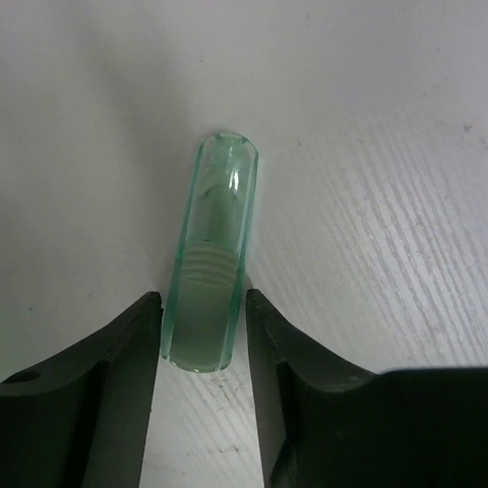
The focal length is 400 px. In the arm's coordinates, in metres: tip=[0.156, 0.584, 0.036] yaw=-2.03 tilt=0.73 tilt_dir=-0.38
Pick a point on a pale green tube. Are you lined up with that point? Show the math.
Pale green tube: pixel (200, 317)
Going straight down, the gripper lands at: (203, 298)
Offset right in the image ≈ 0.000 m
Offset up in the image ≈ -0.006 m
Image right, in the arm's axes = (cos(yaw), sin(yaw)) = (cos(-2.03), sin(-2.03)) = (-0.443, -0.896)
Image up, in the arm's axes = (-sin(yaw), cos(yaw)) = (0.896, -0.443)
Move = offset right * image right + offset up * image up = 0.000 * (-0.443, -0.896) + (-0.006) * (0.896, -0.443) = (-0.005, 0.003) m
Target = tip + move = (0.156, 0.584) + (-0.005, 0.003) = (0.151, 0.587) m
Distance to move = sqrt((-0.005)^2 + 0.003^2) = 0.006 m
Lined up (within 0.02 m)? 0.006 < 0.02, so yes
